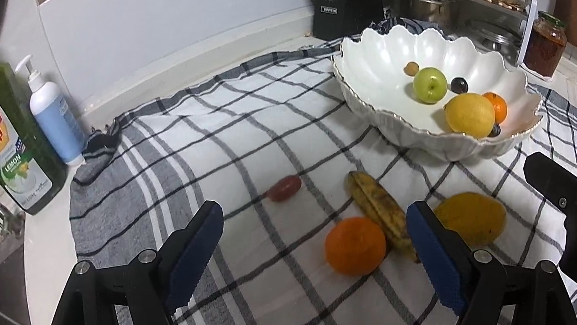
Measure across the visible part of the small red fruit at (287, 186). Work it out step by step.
Physical span ≈ 3.5 cm
Endpoints: (270, 200), (300, 177)
Apparent span = √((300 - 270)² + (200 - 177)²) = 38 px
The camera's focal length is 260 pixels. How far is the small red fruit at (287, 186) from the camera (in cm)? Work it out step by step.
Distance from the camera = focal length · physical span / apparent span = 260 · 3.5 / 38 = 23.9 cm
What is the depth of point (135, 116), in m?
0.348
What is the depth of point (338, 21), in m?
0.483
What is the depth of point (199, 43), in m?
0.420
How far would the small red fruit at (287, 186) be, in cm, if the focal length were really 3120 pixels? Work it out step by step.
Distance from the camera = focal length · physical span / apparent span = 3120 · 3.5 / 38 = 287.4 cm
